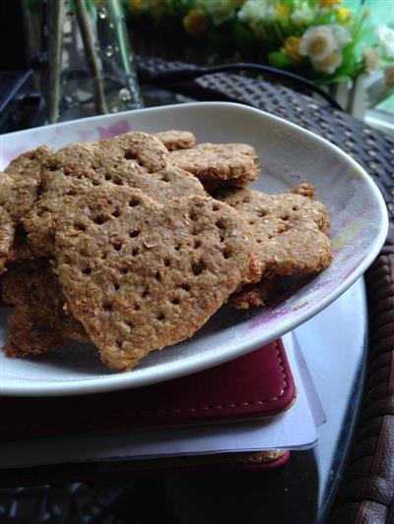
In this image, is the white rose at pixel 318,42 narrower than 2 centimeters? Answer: no
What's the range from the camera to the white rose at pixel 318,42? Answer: 94.7 centimeters
